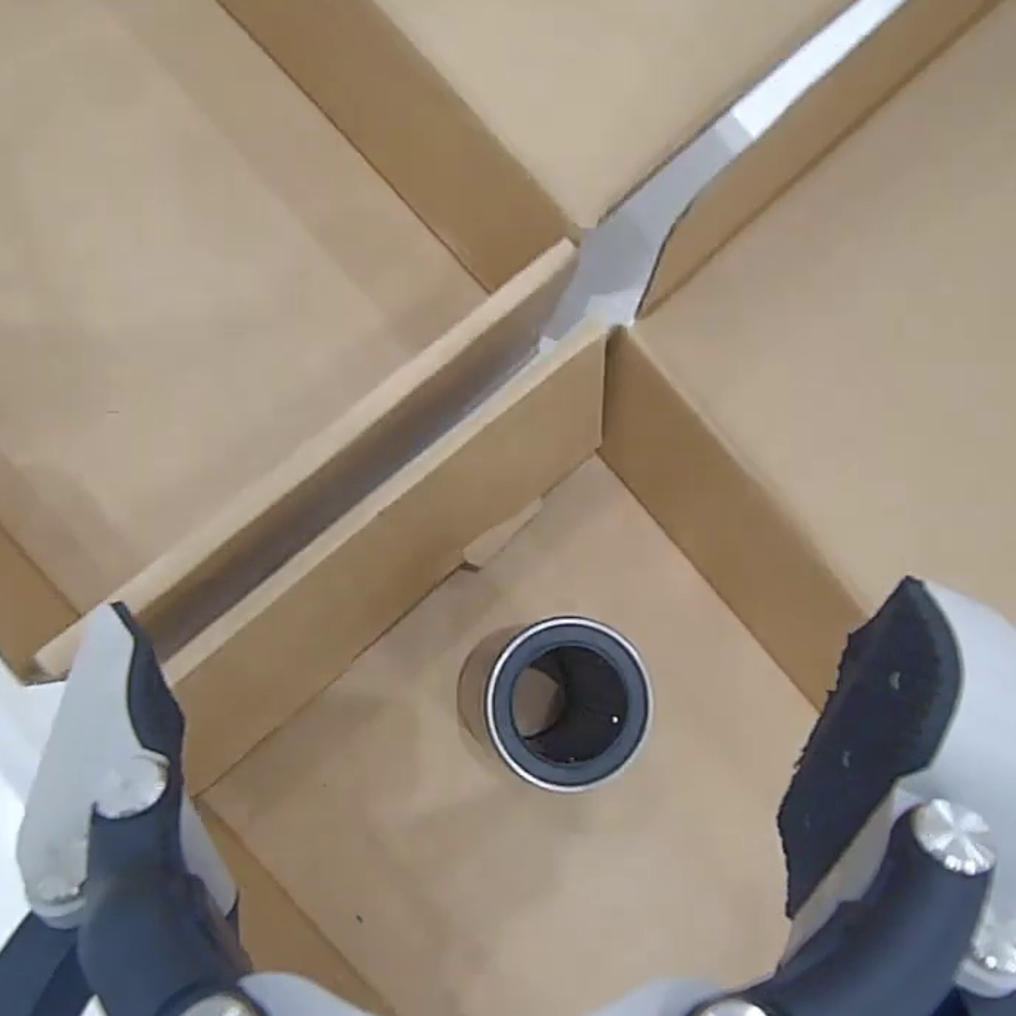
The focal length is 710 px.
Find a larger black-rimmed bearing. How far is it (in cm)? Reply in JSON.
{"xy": [552, 693], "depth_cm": 27.0}
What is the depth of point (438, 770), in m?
0.262
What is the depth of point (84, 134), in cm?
26.5
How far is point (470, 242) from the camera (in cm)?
26.7
